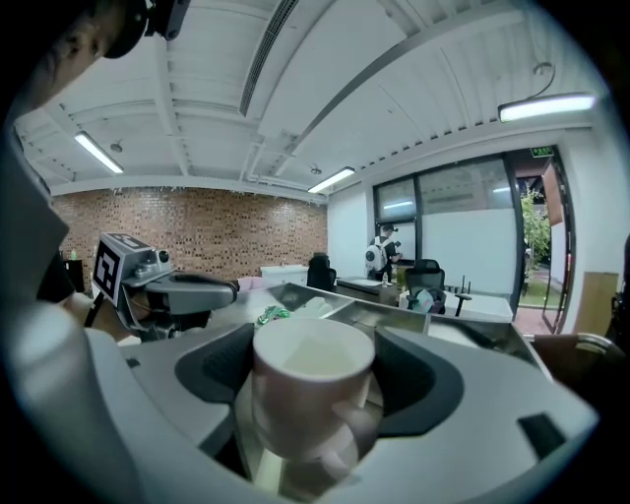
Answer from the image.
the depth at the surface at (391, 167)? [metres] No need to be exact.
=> about 2.4 m
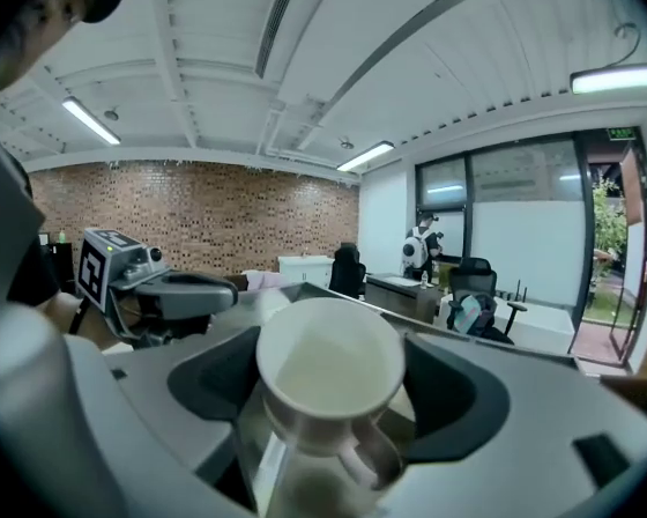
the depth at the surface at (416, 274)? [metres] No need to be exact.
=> about 2.1 m
